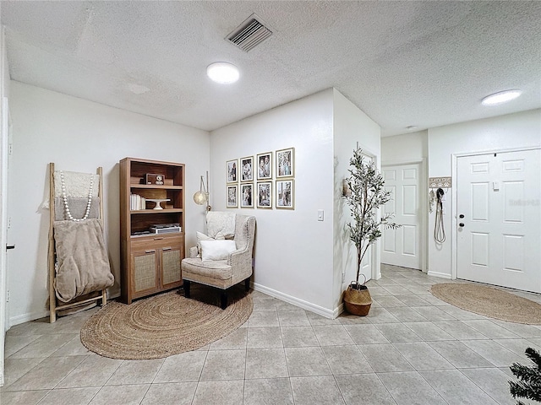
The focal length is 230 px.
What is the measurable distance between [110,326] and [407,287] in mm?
3851

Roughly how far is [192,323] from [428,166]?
14.4 feet

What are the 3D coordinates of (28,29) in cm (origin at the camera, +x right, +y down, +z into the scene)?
(-178, -128, 172)

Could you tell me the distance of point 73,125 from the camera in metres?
2.82

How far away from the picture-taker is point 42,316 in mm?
2576

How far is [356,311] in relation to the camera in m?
2.61

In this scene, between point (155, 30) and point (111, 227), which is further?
point (111, 227)

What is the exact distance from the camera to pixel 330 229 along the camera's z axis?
2609 millimetres

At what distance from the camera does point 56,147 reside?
8.88 feet

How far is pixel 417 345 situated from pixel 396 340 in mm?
160

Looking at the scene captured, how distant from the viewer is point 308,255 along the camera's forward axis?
2.80 metres

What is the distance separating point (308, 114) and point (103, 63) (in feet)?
6.89

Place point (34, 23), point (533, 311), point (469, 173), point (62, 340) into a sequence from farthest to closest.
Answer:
point (469, 173) → point (533, 311) → point (62, 340) → point (34, 23)

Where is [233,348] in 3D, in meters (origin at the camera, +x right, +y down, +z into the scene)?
(-0.32, 1.29, 2.06)

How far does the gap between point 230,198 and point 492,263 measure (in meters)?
4.19

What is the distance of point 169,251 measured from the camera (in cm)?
333

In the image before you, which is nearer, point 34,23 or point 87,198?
point 34,23

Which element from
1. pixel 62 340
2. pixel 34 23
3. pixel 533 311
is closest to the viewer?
pixel 34 23

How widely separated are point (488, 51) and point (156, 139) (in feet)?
12.8

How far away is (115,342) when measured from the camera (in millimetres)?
2119

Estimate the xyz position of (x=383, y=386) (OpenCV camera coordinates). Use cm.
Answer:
(79, 129, 163)

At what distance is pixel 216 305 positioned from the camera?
2.87 m

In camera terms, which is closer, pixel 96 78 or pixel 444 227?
pixel 96 78
